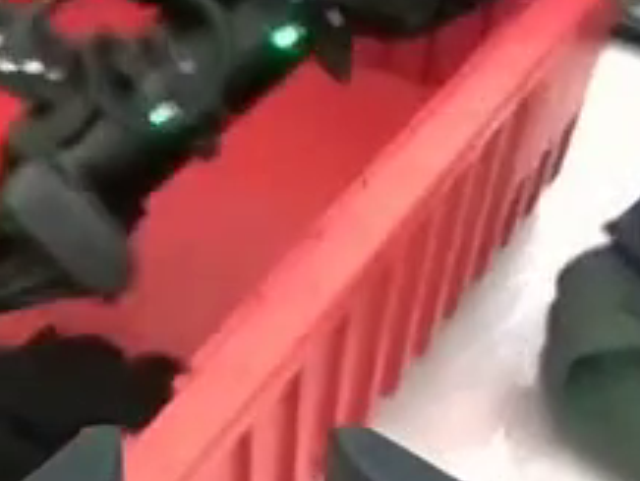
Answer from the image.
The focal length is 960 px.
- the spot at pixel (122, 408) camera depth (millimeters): 424
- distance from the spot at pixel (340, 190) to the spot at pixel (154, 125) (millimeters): 247
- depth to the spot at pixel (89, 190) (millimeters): 371
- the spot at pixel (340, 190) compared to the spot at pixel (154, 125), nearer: spot at pixel (154, 125)
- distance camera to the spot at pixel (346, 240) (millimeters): 296
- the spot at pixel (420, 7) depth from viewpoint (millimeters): 387
